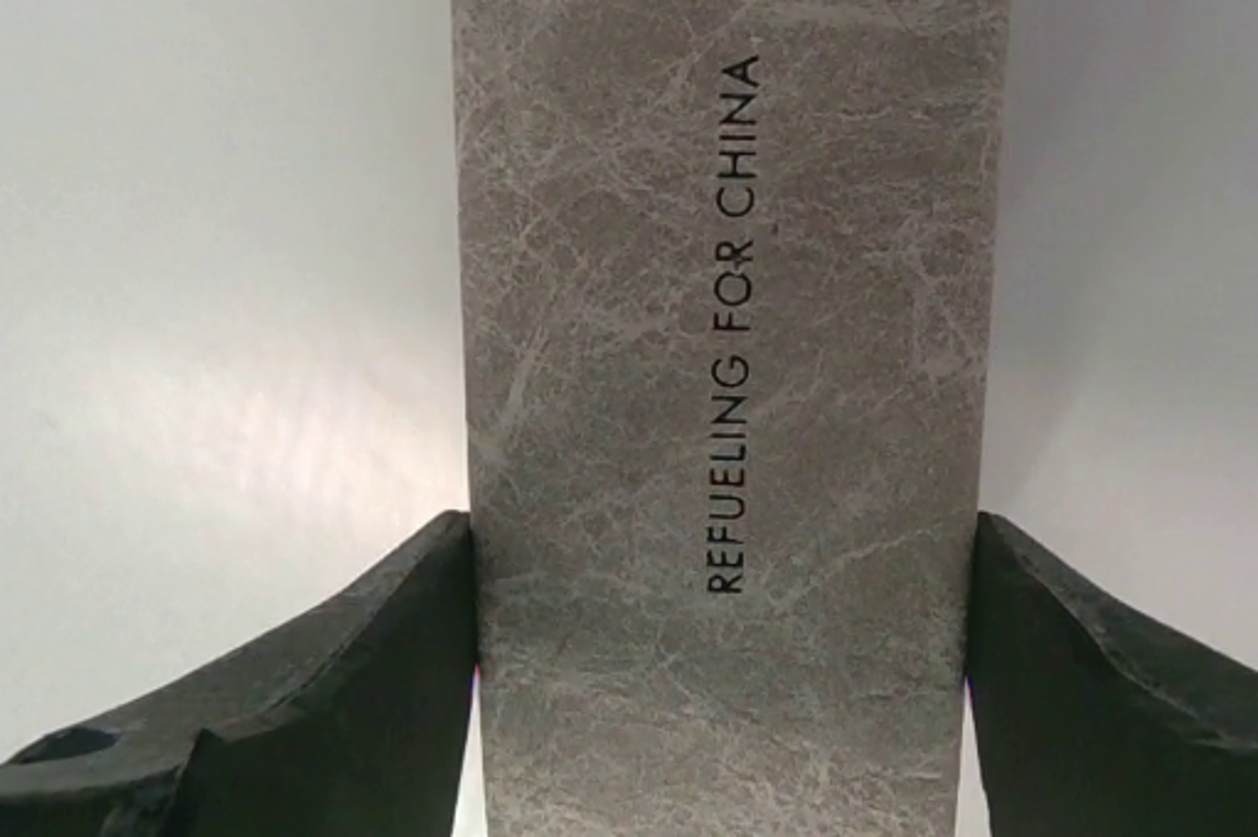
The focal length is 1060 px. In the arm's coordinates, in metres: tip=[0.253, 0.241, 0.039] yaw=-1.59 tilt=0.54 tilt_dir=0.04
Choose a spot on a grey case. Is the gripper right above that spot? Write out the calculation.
Grey case: at (734, 264)
Spot straight below the gripper: (727, 533)
Gap right in the picture: about 0.001 m
Gap up in the picture: about 0.039 m
Picture right, in the arm's axes = (cos(yaw), sin(yaw)) = (cos(-1.59), sin(-1.59)) = (-0.019, -1.000)
Picture up, in the arm's axes = (-sin(yaw), cos(yaw)) = (1.000, -0.019)
Move = gap right * picture right + gap up * picture up = 0.001 * (-0.019, -1.000) + 0.039 * (1.000, -0.019) = (0.039, -0.002) m
Goal = tip + move = (0.253, 0.241) + (0.039, -0.002) = (0.292, 0.239) m
Distance to move = sqrt(0.039^2 + (-0.002)^2) = 0.039 m
Lined up (within 0.02 m)? 0.039 >= 0.02, so no
